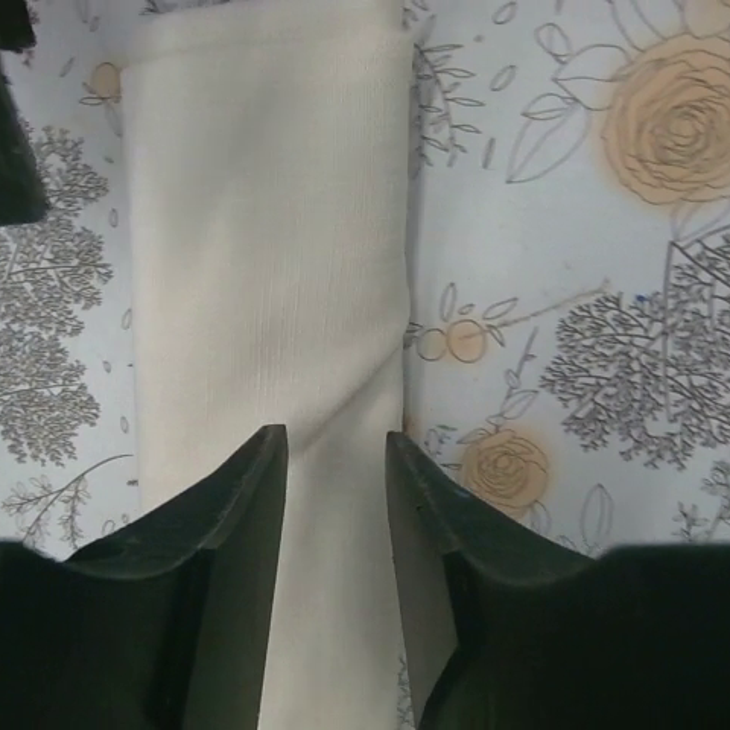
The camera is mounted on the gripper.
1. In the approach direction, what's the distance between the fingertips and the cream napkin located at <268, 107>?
Approx. 6.5 cm.
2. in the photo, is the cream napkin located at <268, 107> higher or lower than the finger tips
Higher.
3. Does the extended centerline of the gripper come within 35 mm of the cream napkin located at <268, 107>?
No
